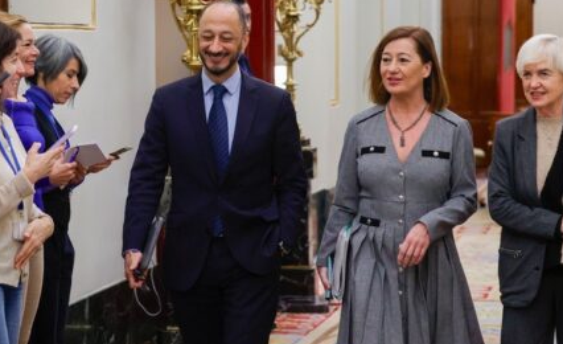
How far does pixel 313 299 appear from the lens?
10574 millimetres

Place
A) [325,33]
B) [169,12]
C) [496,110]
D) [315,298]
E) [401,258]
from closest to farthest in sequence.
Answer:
[401,258], [169,12], [315,298], [325,33], [496,110]

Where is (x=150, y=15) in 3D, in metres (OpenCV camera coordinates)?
(-0.70, -0.83, 8.43)

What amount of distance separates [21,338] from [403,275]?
1.43 m

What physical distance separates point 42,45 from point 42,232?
1.25 meters

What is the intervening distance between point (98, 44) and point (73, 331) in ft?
4.58

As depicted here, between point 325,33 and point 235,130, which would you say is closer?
point 235,130

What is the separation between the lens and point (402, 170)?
18.0 feet

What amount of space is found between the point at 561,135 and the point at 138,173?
4.86ft

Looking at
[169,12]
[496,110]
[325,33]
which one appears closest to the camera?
[169,12]

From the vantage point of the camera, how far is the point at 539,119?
561 cm

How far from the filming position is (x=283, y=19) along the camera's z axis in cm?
1070

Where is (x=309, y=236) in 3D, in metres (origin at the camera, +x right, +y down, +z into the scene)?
(0.19, 0.43, 10.64)

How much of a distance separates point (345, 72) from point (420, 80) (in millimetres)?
8962

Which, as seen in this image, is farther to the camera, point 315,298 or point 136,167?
point 315,298

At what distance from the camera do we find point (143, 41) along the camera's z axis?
8319 millimetres

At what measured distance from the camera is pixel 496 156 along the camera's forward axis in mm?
5594

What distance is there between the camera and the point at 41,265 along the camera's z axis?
226 inches

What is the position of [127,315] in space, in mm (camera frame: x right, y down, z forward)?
(-771, 718, 7955)

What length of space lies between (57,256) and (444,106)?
5.37 ft

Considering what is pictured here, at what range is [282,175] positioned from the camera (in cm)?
556

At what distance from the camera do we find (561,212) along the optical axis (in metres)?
5.53

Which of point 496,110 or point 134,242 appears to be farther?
point 496,110
